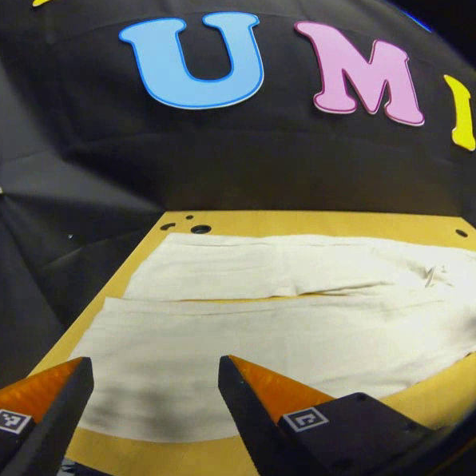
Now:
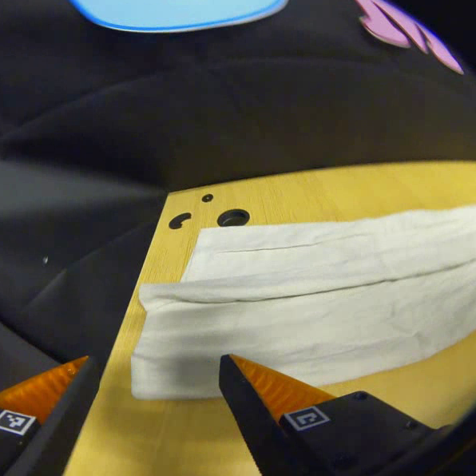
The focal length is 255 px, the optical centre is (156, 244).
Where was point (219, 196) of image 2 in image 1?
[197, 216]
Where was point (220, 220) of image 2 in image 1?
[193, 230]
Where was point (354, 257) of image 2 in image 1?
[261, 252]
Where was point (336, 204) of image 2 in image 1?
[269, 229]
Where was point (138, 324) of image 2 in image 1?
[125, 269]
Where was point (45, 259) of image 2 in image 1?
[70, 235]
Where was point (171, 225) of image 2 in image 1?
[161, 228]
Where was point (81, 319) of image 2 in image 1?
[79, 286]
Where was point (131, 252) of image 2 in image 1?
[130, 246]
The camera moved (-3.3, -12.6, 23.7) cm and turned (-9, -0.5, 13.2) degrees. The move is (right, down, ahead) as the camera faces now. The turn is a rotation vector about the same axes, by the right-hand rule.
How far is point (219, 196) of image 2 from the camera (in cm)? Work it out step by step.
In image 1: (197, 216)
Lens distortion: too large to triangulate
Depth by eye ≈ 46.8 cm
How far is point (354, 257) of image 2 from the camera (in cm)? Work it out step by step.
In image 1: (261, 252)
Lens distortion: too large to triangulate
Depth by eye ≈ 24.3 cm
